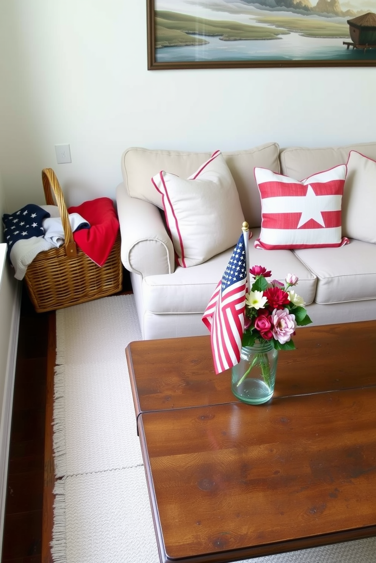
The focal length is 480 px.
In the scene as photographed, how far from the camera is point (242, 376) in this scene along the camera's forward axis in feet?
4.48

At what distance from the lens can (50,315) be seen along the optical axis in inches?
99.3

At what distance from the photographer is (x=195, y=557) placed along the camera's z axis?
100cm

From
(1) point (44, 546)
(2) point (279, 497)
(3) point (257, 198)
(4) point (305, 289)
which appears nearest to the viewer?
(2) point (279, 497)

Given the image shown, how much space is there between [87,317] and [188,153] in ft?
3.26

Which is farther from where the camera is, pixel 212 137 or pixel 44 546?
pixel 212 137

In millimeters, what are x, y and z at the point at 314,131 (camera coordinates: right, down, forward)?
(759, -900, 2869)

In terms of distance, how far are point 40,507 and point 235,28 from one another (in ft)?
7.85

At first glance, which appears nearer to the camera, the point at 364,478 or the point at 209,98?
the point at 364,478

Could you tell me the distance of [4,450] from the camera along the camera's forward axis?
5.56ft

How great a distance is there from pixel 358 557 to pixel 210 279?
1.11 meters

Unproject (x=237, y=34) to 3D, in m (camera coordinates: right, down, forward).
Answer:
(0.26, -1.31, 2.53)

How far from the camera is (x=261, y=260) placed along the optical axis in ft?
7.10

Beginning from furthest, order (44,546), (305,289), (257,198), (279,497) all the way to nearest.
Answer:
(257,198), (305,289), (44,546), (279,497)

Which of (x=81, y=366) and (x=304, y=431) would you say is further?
(x=81, y=366)

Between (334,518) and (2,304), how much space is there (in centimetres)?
154

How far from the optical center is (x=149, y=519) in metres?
1.54

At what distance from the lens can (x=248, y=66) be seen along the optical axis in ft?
8.54

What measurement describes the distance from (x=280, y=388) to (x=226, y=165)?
1270 mm

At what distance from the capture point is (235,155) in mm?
2459

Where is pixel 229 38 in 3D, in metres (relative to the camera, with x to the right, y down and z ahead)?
(0.22, -1.28, 2.53)

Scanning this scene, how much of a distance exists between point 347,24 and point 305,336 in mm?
1951

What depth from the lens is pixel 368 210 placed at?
2354 mm
